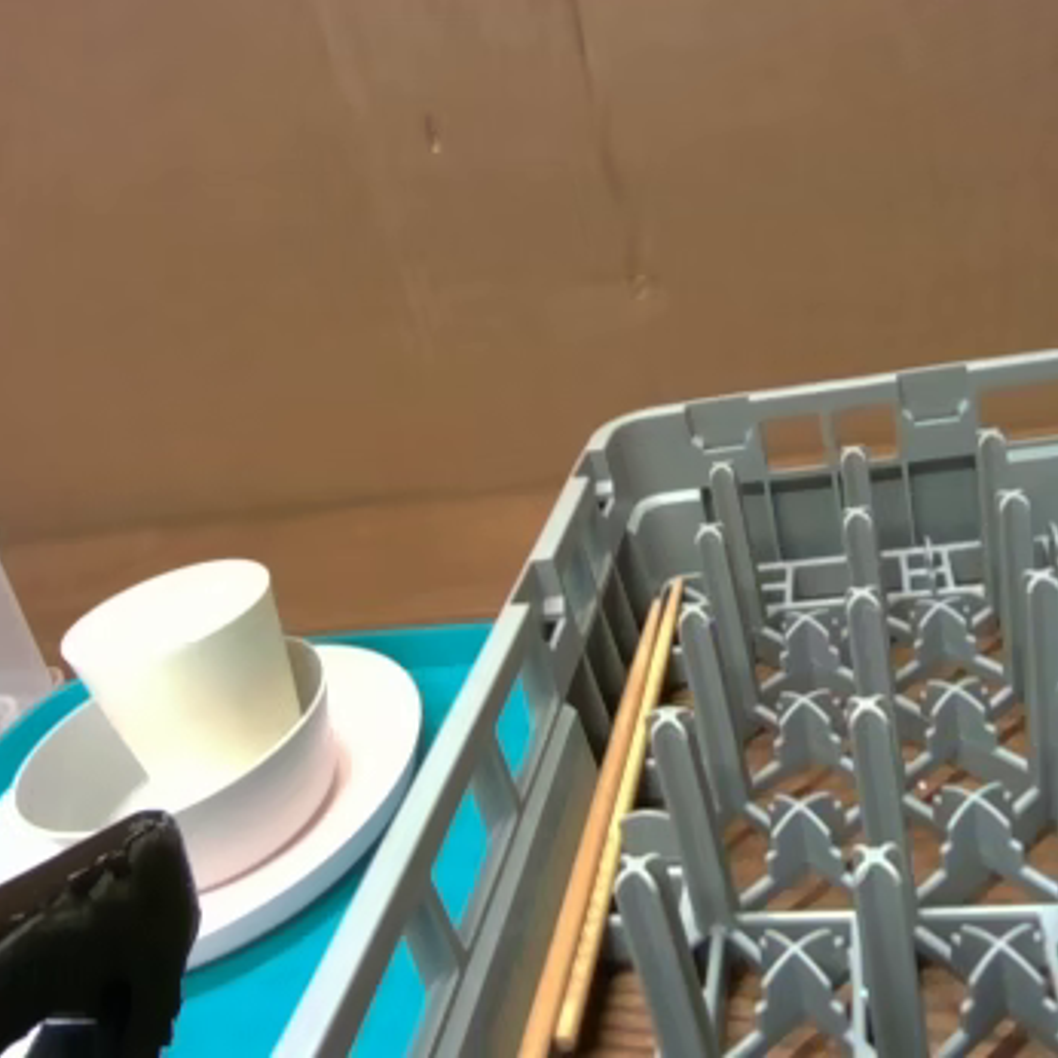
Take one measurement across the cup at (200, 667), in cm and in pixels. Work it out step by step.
True span: about 7.1 cm
Edge pixels: (114, 726), (276, 617)
Apparent span = sqrt((276 - 114)^2 + (726 - 617)^2) = 195 px
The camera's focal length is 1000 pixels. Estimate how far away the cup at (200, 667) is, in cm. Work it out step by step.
Depth = focal length * true span / apparent span = 1000 * 7.1 / 195 = 36.4 cm
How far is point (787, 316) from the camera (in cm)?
59.2
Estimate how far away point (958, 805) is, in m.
0.31
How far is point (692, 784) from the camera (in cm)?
27.6
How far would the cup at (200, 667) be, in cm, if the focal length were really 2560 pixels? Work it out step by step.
Depth = focal length * true span / apparent span = 2560 * 7.1 / 195 = 93.2 cm
